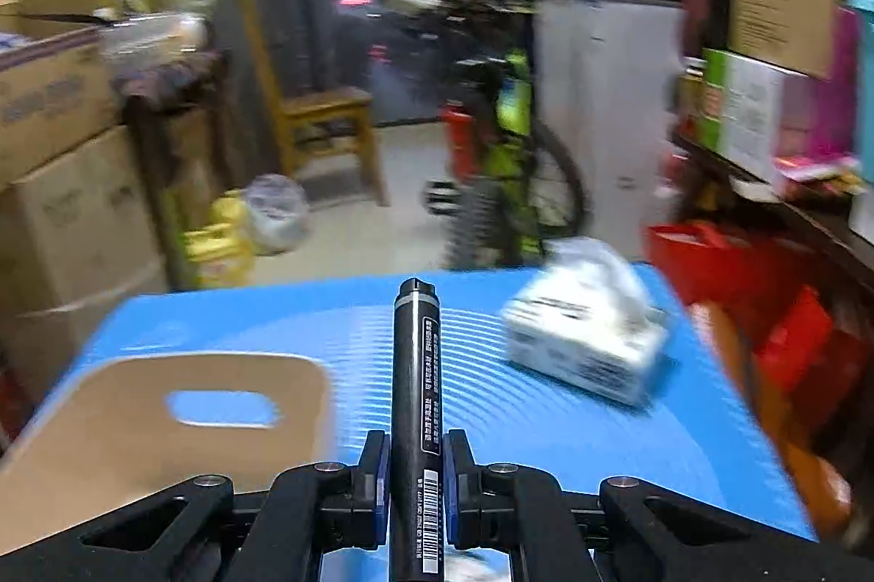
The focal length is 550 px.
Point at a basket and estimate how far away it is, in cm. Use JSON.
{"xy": [126, 449], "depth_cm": 36.2}
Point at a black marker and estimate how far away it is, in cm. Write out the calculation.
Position in the image: (416, 390)
Opposite edges: (391, 437), (443, 437)
Apparent span = 443 − 391 = 52 px
Real span ≈ 1.2 cm
Distance = focal length × real span ÷ apparent span = 550 × 1.2 ÷ 52 = 12.7 cm
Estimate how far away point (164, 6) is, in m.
1.461
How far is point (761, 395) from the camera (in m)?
0.625
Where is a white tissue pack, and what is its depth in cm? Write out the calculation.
Position in the image: (588, 339)
Opposite edges: (566, 384), (615, 251)
Apparent span = √((615 − 566)² + (384 − 251)²) = 142 px
Real span ≈ 11.9 cm
Distance = focal length × real span ÷ apparent span = 550 × 11.9 ÷ 142 = 46.1 cm
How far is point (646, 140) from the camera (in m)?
1.319
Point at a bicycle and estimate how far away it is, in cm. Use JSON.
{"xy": [493, 155], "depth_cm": 101.4}
